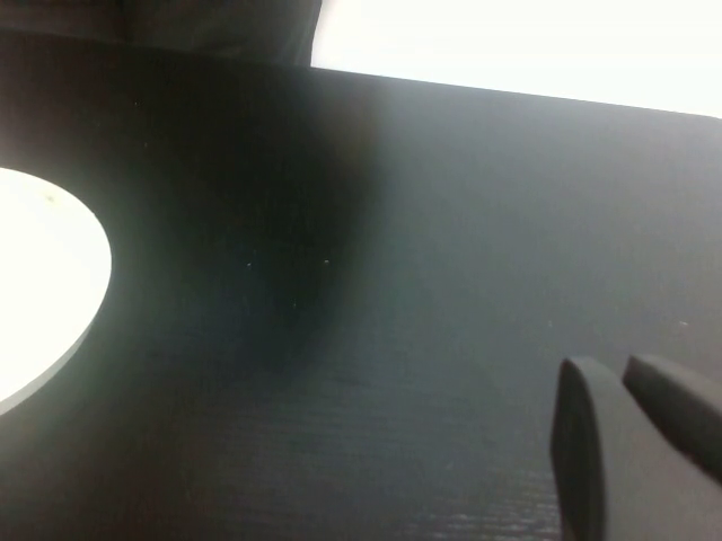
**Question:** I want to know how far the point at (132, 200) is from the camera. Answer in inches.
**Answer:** 15 inches.

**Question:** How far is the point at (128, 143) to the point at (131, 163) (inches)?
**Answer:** 1 inch.

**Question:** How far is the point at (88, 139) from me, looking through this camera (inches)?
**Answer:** 16 inches.

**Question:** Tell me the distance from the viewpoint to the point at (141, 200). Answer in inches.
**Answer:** 15 inches.

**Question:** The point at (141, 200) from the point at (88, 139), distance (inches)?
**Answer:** 3 inches.

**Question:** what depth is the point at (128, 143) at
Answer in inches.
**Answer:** 16 inches.

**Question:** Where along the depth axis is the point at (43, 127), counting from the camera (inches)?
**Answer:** 16 inches.

